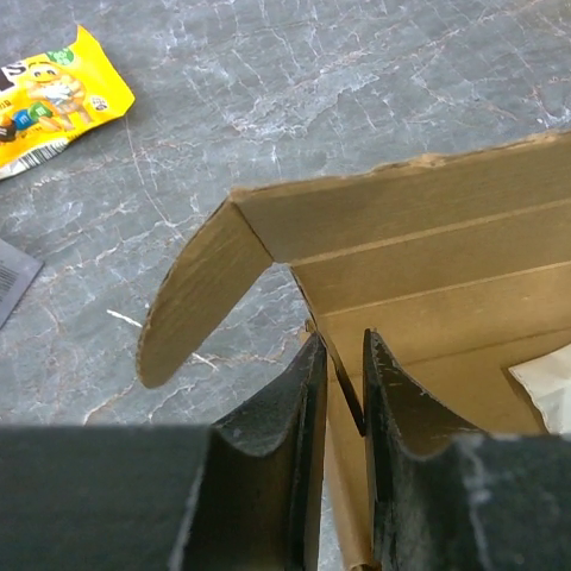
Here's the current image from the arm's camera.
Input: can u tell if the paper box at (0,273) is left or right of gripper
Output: left
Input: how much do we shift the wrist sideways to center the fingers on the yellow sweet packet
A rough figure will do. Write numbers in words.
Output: left by eighteen centimetres
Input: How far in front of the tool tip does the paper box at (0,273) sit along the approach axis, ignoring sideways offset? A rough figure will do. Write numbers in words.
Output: seven centimetres
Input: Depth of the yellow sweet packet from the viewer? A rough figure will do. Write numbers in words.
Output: twenty-six centimetres
